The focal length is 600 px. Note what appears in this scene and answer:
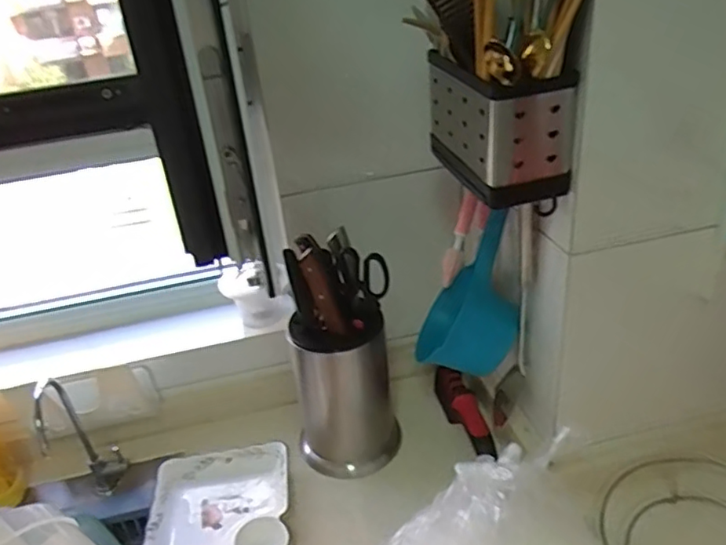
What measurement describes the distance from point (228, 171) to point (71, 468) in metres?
0.81

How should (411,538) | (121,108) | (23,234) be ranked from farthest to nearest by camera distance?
(23,234) → (121,108) → (411,538)

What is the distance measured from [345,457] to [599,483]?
0.36m

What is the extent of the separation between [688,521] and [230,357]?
0.69 metres

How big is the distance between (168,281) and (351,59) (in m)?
0.53

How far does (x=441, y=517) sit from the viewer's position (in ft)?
2.22

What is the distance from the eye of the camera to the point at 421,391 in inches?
41.82

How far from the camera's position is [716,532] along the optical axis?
719 millimetres

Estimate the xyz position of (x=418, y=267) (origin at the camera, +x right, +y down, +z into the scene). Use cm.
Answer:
(9.6, -0.8, 105.0)

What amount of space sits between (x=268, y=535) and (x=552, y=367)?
42.5 cm

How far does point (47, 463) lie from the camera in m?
0.99

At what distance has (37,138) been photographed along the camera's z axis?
1041 mm

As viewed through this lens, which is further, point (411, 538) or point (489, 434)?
point (489, 434)

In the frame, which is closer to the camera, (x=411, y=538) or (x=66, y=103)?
(x=411, y=538)

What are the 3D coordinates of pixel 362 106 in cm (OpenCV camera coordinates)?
(-0.2, -26.7, 96.7)

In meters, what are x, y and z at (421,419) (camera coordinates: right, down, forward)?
(0.102, 0.256, 1.053)

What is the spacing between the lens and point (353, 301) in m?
0.82

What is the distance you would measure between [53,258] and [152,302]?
0.39 metres

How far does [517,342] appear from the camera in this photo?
2.629 feet

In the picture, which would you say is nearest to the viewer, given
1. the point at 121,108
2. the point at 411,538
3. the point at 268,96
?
the point at 411,538

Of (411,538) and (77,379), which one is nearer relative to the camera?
(411,538)

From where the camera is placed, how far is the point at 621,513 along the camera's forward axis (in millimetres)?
776

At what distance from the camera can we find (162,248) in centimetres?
150.9
